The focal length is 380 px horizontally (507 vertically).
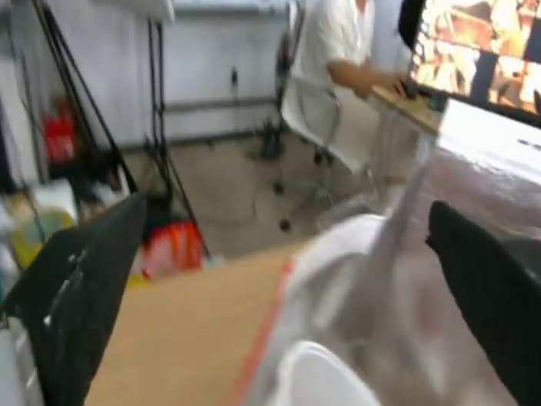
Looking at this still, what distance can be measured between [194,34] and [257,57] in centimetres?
55.6

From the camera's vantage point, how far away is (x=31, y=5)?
210.5cm

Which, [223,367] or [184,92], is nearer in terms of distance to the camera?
[223,367]

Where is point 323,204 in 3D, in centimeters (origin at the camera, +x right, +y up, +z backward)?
(35.7, -1.0, -258.1)

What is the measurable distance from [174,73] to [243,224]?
1110mm

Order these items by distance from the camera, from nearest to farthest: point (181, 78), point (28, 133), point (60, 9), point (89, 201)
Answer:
point (28, 133) → point (89, 201) → point (60, 9) → point (181, 78)

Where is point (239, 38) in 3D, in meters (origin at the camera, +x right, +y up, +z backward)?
(-0.247, 0.969, -2.948)

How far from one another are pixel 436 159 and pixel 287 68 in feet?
6.567

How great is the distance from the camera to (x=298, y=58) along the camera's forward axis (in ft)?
6.980

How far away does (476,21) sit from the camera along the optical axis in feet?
3.966

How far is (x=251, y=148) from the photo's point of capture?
3.065 metres

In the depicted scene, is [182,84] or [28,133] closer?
[28,133]

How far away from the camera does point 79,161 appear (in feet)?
7.210

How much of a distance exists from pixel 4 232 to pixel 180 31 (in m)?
2.062

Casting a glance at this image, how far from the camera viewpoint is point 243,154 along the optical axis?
2979 millimetres

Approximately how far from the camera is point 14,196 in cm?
105.2

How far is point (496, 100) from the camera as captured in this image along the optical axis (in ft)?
4.068

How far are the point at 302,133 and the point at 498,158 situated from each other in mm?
1892

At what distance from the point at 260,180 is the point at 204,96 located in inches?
28.49

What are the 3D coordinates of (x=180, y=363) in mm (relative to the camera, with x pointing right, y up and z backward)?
(-129, -172, -528)

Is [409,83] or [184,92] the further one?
[184,92]

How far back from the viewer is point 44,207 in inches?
37.69

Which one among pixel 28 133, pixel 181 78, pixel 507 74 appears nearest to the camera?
pixel 507 74
